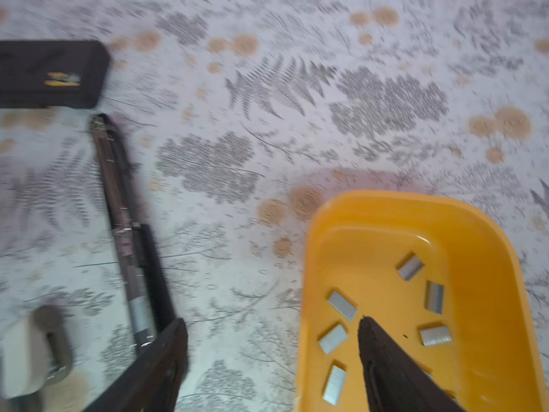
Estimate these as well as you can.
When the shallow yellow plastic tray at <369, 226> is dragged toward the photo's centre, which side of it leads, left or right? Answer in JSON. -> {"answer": "left"}
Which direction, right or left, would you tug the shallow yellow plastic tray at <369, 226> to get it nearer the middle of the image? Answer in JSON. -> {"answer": "left"}
